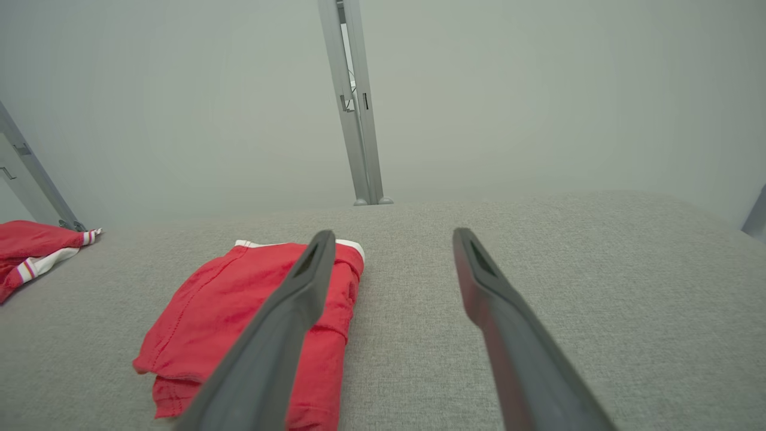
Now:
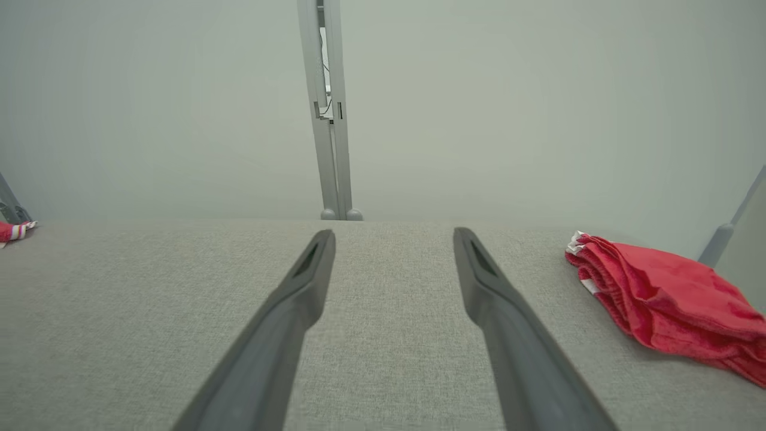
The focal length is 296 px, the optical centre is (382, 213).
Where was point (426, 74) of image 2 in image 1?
[448, 56]
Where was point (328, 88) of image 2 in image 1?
[353, 83]
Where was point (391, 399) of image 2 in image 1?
[454, 349]
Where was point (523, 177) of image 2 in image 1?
[553, 150]
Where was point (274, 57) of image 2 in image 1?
[300, 56]
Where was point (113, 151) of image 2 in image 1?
[157, 162]
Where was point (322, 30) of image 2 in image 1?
[343, 26]
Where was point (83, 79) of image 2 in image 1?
[125, 97]
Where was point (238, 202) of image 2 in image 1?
[275, 199]
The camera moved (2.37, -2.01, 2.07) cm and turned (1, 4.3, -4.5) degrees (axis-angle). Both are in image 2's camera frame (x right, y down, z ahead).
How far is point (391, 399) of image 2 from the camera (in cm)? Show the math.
In image 1: (454, 349)
Lens distortion: small
Corrected for the turn = (454, 349) rotated by (-1, -4.3, 4.5) degrees = (420, 358)
Shift in y = 358 − 399 = -41 px
Pixels from centre = 358 − 213 = 145 px
Depth = (focal length × move down − pixels from centre × move ahead) ÷ shift = (296 × (-2.01) − 145 × 2.07) ÷ (-41) = (-594.96 − 300.15) ÷ (-41) = -895.11 ÷ (-41) = 21.8 cm
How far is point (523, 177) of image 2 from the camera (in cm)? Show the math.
In image 1: (553, 150)
Lens distortion: small
Corrected for the turn = (553, 150) rotated by (-1, -4.3, 4.5) degrees = (528, 170)
Shift in y = 170 − 177 = -7 px, too small to triangulate
Estimated depth ≈ 69.2 cm
